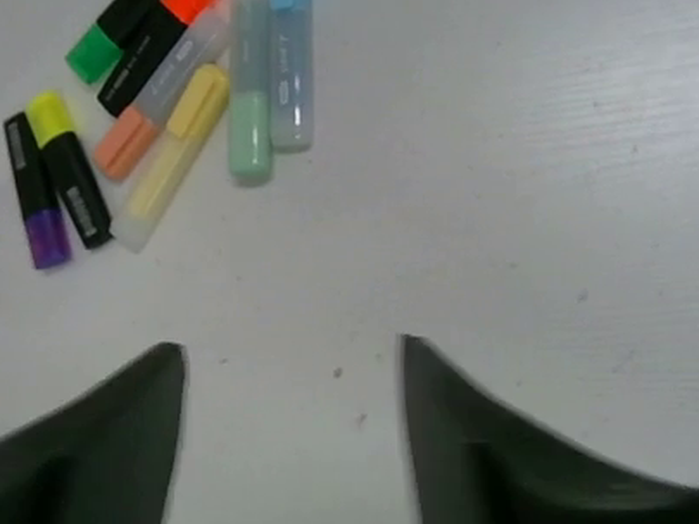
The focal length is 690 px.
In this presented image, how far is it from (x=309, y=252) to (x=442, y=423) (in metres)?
0.27

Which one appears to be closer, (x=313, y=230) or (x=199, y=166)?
(x=313, y=230)

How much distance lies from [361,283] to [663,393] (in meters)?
0.15

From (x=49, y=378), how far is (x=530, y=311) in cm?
30.4

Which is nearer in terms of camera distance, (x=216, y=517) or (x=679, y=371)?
(x=679, y=371)

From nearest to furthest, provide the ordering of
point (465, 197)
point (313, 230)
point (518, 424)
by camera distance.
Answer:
point (518, 424)
point (465, 197)
point (313, 230)

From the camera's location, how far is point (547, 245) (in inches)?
13.02

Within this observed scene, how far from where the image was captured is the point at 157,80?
1.293 ft

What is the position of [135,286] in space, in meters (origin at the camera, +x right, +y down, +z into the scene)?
(-0.131, 0.015, 0.411)

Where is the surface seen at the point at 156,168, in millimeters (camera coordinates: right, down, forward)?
(-114, -55, 396)

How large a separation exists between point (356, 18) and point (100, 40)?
16.0 cm

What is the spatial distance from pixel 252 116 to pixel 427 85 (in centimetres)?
9.5

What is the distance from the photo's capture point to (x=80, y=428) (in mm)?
93

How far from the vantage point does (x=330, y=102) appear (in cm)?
37.1

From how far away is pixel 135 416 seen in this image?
0.11 meters

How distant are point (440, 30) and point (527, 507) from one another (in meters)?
0.32

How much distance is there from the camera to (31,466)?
0.259 feet

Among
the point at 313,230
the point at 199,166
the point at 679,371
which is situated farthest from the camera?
the point at 199,166

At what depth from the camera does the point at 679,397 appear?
12.18 inches

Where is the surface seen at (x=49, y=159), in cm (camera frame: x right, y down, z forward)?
(-18.9, -6.5, 42.0)

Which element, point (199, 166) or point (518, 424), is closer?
point (518, 424)

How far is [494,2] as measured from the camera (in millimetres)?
342

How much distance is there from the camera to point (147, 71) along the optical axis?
0.40 metres
